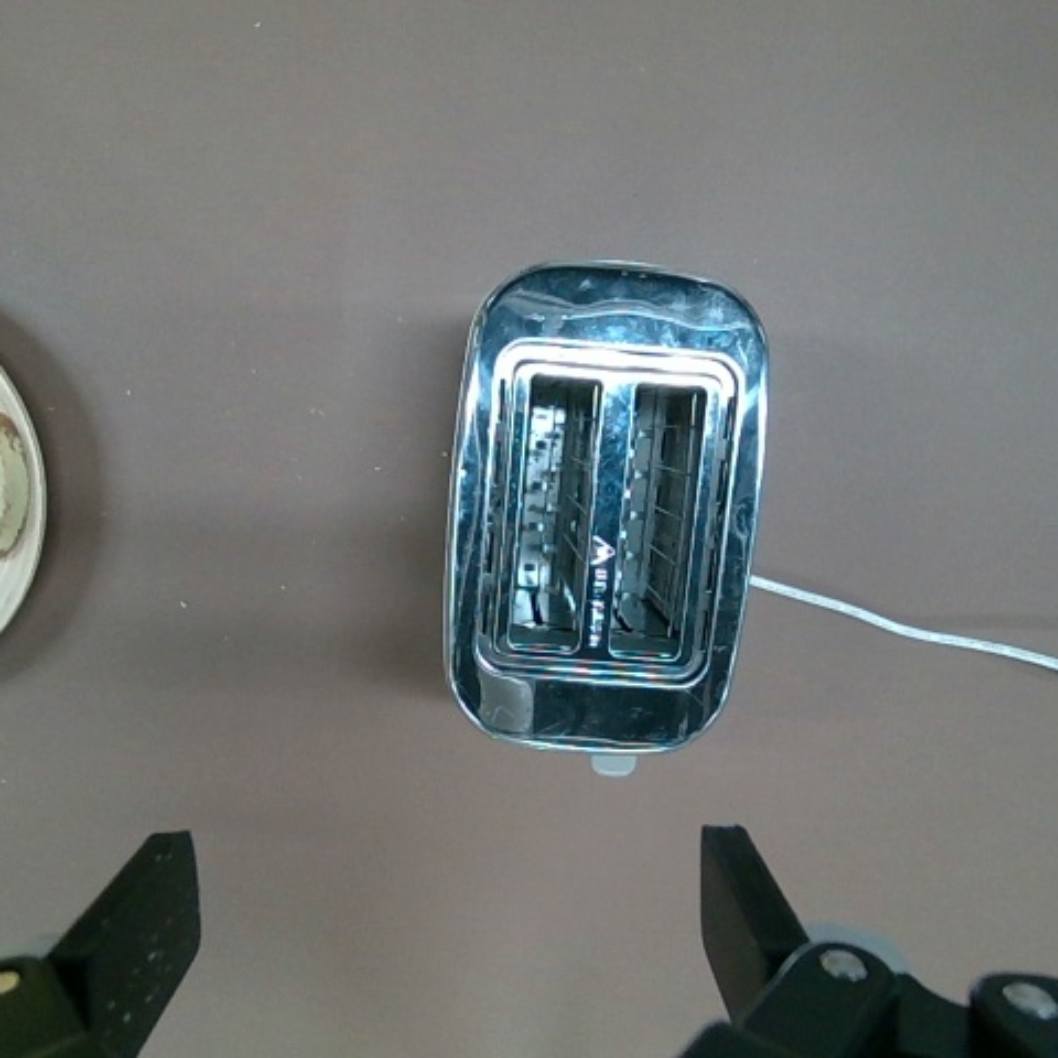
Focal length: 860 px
physical length of the toaster:
245 mm.
camera range to the toaster:
428 mm.
the toaster width, estimated:
157 mm.
